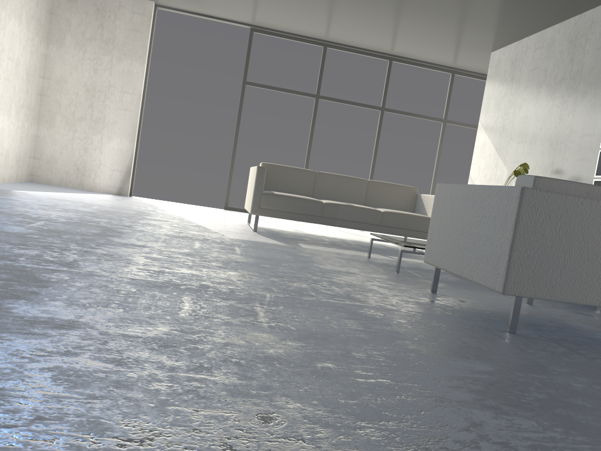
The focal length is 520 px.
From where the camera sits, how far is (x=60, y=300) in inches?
62.5

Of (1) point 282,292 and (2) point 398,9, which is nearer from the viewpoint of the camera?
(1) point 282,292

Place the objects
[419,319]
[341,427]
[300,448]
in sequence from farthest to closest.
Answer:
[419,319], [341,427], [300,448]

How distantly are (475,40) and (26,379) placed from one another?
6.28 m

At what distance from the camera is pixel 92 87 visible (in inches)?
258

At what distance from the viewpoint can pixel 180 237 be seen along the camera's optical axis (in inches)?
138

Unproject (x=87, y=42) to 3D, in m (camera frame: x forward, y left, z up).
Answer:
(6.51, 2.66, 2.29)

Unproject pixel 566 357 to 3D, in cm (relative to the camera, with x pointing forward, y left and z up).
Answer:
(187, -95, -47)

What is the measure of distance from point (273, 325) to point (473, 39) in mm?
5551

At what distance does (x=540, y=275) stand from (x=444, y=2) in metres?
3.96

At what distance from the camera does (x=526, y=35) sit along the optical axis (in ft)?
18.9

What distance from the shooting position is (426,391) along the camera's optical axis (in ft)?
4.25

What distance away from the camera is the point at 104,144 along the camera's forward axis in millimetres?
6656

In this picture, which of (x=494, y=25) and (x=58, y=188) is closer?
(x=494, y=25)

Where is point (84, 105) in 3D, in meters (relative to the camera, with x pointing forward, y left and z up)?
(6.57, 2.72, 1.51)

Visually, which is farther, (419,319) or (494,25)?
(494,25)

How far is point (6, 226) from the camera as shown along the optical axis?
2810mm

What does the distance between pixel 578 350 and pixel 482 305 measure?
2.32 ft

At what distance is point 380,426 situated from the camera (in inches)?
41.4

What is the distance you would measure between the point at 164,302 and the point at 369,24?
210 inches

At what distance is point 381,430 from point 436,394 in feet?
1.00

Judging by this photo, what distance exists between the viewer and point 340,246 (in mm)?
4612

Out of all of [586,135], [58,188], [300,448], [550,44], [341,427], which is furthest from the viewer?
[58,188]
